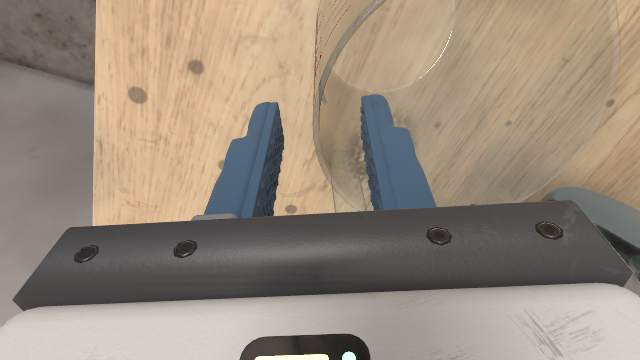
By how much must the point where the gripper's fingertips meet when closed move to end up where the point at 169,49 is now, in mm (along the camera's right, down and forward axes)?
(-108, -67, 101)

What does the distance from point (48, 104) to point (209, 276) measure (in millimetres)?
1240

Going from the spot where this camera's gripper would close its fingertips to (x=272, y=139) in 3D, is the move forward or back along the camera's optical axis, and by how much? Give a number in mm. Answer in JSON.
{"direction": "back", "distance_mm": 24}

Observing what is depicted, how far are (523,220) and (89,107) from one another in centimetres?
126.6

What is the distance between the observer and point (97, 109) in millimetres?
287

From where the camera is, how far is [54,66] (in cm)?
113.8

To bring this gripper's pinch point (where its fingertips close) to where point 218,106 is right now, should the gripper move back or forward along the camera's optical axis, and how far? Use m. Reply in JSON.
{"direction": "forward", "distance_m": 0.130}

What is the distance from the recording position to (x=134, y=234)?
0.258ft

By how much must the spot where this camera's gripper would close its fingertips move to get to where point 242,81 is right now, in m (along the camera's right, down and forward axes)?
(-0.060, -0.048, 0.119)

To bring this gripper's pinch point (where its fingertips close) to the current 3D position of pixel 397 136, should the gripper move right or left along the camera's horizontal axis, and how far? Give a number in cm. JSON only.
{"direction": "right", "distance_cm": 2.6}

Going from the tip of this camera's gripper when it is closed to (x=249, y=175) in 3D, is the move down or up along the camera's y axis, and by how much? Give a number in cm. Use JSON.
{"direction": "down", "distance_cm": 2.5}

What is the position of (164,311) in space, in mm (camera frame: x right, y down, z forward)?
(-26, 22, 62)

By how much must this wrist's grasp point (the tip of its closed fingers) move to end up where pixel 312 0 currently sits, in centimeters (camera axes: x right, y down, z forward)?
(-0.6, -9.5, 8.8)

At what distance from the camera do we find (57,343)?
59mm

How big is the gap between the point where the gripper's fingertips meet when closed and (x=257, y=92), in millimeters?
141

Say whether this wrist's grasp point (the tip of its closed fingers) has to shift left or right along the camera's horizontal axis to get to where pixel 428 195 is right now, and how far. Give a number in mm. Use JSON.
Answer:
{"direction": "right", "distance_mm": 29}

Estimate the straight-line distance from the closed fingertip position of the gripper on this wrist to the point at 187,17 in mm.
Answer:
153

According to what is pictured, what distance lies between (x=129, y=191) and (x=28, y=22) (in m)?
1.089

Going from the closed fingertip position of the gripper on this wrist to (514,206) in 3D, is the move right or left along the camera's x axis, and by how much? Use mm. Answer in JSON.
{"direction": "right", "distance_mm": 40}

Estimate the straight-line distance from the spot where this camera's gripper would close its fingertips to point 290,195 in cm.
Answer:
19.6
